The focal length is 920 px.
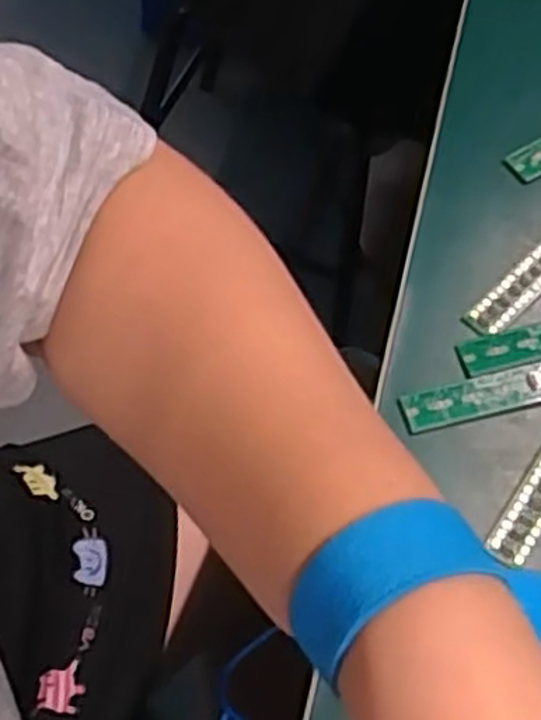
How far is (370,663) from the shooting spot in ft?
0.540

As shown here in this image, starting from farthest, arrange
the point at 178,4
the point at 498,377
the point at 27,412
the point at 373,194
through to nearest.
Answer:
the point at 373,194, the point at 178,4, the point at 27,412, the point at 498,377

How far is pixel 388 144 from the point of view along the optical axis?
1091 millimetres

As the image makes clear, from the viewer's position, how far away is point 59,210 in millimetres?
247

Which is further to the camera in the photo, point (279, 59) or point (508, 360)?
point (279, 59)

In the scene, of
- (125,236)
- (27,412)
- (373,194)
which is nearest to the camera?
(125,236)

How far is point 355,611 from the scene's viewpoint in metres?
0.171

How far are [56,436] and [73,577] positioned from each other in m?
0.098

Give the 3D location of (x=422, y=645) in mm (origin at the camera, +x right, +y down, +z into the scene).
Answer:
(27, 50, 162)

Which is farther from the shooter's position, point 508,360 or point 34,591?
point 34,591

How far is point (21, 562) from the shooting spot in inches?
19.79

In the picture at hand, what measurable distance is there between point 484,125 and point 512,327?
11.4cm

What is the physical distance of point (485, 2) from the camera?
0.516 m

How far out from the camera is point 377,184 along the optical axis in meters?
1.178

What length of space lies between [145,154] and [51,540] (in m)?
0.303

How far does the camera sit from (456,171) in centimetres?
45.1

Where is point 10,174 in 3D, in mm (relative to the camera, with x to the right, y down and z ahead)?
(-65, -47, 231)

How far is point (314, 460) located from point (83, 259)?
0.330 ft

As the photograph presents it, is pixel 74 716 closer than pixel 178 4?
Yes

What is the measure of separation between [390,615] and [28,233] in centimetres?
13.5

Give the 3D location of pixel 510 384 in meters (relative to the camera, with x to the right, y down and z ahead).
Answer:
(0.104, 0.011, 0.396)

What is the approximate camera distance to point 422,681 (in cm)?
15.8

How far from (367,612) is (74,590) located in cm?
37.1
